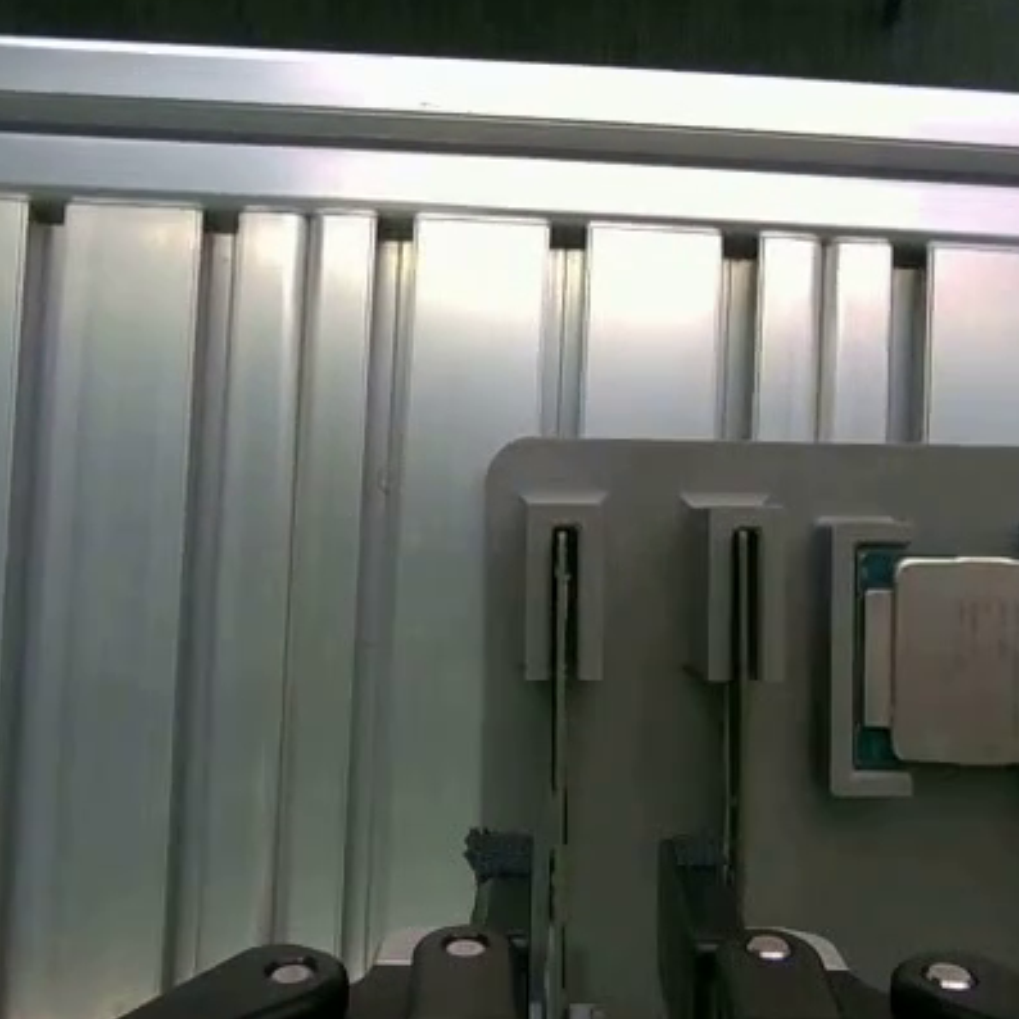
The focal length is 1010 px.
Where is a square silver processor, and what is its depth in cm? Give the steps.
Location: (979, 622)
Opposite edges: (981, 558), (981, 766)
Apparent size = 766 − 558 = 208 px
True size ≈ 4.3 cm
Distance = focal length × true size / apparent size = 1010 × 4.3 / 208 = 20.9 cm
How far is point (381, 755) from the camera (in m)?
0.227
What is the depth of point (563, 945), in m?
0.216
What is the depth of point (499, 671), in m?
0.223
